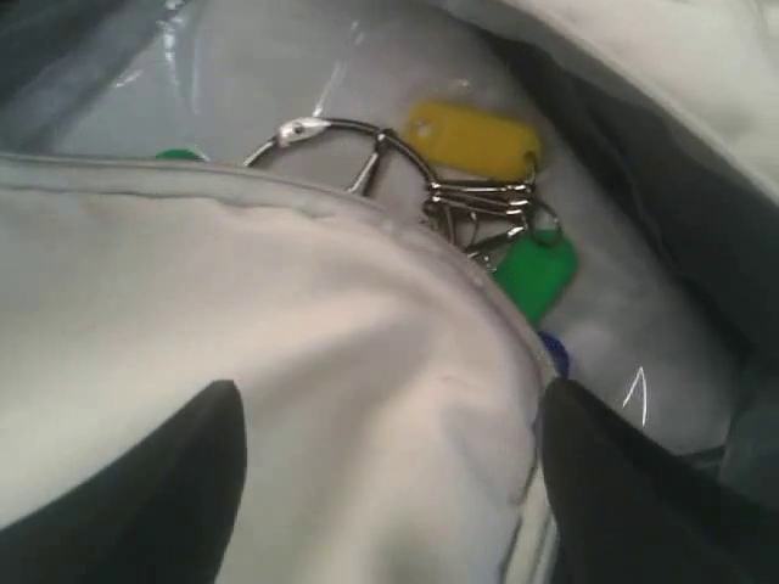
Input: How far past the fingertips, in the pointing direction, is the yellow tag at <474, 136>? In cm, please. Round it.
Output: 10 centimetres or so.
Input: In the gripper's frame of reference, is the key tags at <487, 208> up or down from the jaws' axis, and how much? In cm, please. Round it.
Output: For the arm to point straight at the key tags at <487, 208>, its up/down shift in the gripper frame is 2 centimetres up.
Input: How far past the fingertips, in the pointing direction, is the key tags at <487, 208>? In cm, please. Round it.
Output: 10 centimetres or so.
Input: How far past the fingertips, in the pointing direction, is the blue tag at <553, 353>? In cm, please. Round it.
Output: 7 centimetres or so.
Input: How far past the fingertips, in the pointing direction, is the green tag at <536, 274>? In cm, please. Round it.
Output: 9 centimetres or so.
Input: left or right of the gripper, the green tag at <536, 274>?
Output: right
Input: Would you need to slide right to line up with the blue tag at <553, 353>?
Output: Yes
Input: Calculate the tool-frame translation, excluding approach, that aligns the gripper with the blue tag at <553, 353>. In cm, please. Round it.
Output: Move the gripper 5 centimetres to the right and 2 centimetres down.
